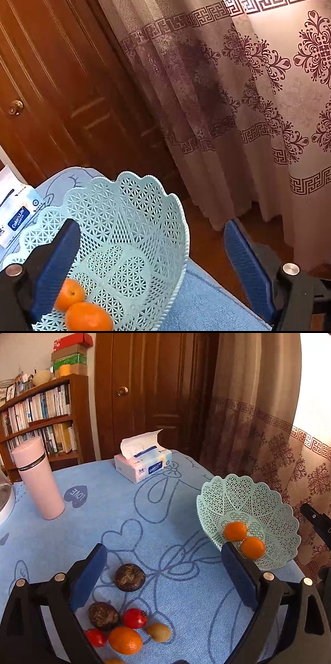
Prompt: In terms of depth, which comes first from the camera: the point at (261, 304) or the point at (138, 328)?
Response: point at (261, 304)

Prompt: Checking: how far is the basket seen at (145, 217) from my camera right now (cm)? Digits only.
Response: 23.8

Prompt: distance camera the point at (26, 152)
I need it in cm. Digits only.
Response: 106.3

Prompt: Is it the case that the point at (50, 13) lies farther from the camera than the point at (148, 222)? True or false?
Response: true

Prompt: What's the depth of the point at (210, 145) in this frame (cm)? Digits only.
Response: 78.3

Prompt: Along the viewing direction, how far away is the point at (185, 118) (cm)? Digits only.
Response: 77.1

